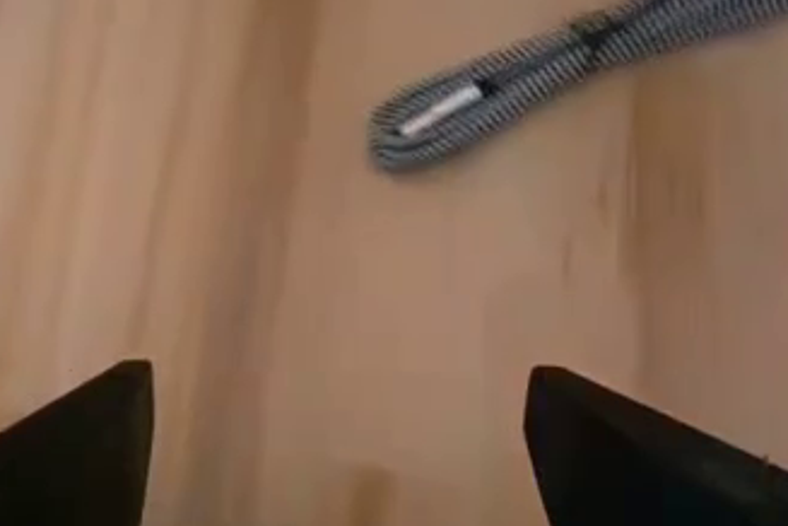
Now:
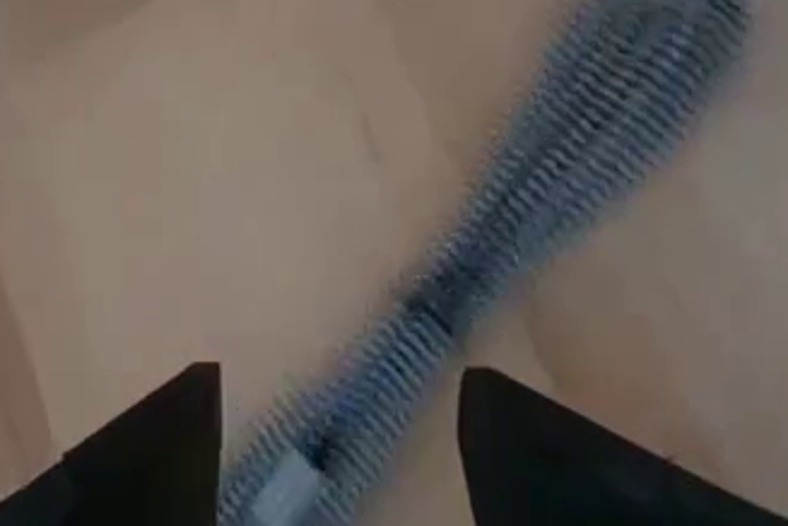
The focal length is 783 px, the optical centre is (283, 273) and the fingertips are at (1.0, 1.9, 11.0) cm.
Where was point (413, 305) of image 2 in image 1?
[579, 32]
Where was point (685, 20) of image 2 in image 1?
out of view
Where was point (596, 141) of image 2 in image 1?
out of view
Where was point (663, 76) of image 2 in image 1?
out of view
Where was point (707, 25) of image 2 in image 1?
out of view
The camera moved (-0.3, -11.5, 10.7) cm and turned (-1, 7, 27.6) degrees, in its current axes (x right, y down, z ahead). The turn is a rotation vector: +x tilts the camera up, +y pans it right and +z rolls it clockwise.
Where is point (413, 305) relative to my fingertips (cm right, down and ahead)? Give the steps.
In image 1: (579, 32)
Lens distortion: small
With the camera's turn undone = (579, 32) rotated by (1, -7, -27.6) degrees = (336, -61)
Parallax in y = -61 - 305 = -366 px
Pixels from centre = -61 - 273 = -334 px
Depth = (focal length * move down - pixels from centre * move ahead) / parallax = (783 * (-11.5) - (-334) * 10.7) / (-366) = (-9004.5 - (-3573.8)) / (-366) = -5430.7 / (-366) = 14.8 cm
Right of the camera = (x - centre x) * depth / focal length = (413 - 283) * 14.8 / 783 = 2.5 cm
Down from the camera = (y - centre y) * depth / focal length = (305 - 273) * 14.8 / 783 = 0.6 cm
From the fingertips = (right, down, depth) - fingertips = (2.5, 0.6, 14.8) - (1.0, 1.9, 11.0) = (1.5, -1.3, 3.8) cm
Would closing now pinch that exact spot? no
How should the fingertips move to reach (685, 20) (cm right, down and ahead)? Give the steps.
In image 1: out of view, so can't triangulate
Depth ~ 14.4 cm
Right of the camera = (x - centre x) * depth / focal length = (685 - 283) * 14.4 / 783 = 7.4 cm
Down from the camera = (y - centre y) * depth / focal length = (20 - 273) * 14.4 / 783 = -4.7 cm
From the fingertips = (right, down, depth) - fingertips = (7.4, -4.7, 14.4) - (1.0, 1.9, 11.0) = (6.4, -6.6, 3.4) cm
Would closing now pinch that exact spot? no
